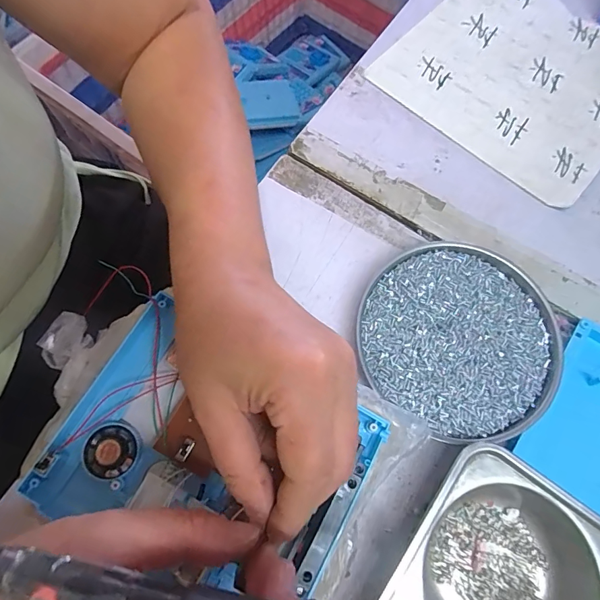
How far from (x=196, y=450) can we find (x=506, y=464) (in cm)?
18.0

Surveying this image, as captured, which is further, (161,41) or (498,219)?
(498,219)

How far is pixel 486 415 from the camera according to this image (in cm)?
27.5

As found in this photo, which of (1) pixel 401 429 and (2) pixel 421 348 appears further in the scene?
(2) pixel 421 348

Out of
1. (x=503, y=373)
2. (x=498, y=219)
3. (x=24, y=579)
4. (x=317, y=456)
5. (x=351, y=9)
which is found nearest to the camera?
(x=24, y=579)

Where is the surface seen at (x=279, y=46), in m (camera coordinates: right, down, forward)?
(-0.058, -0.713, 1.189)

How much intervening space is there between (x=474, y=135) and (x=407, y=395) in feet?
0.766

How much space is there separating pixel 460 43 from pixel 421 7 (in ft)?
0.183

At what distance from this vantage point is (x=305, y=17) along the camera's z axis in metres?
1.252

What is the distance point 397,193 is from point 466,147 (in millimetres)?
79

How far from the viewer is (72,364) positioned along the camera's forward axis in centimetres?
26.3

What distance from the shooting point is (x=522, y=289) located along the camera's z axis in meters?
0.302

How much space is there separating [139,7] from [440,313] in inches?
10.72

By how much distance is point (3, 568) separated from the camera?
0.131 metres

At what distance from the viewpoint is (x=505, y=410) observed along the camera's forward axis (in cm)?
27.6

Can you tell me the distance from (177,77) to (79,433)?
0.220m

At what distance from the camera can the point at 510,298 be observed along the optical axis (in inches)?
11.92

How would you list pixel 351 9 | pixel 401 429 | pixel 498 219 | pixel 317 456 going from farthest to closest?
pixel 351 9 > pixel 498 219 > pixel 401 429 > pixel 317 456

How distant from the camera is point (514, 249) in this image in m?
0.327

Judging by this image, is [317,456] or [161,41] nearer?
[317,456]

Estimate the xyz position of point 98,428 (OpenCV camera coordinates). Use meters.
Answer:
(-0.116, 0.074, 0.243)

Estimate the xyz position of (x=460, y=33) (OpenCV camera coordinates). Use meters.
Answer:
(0.153, -0.254, 0.403)

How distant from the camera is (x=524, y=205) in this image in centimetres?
34.1
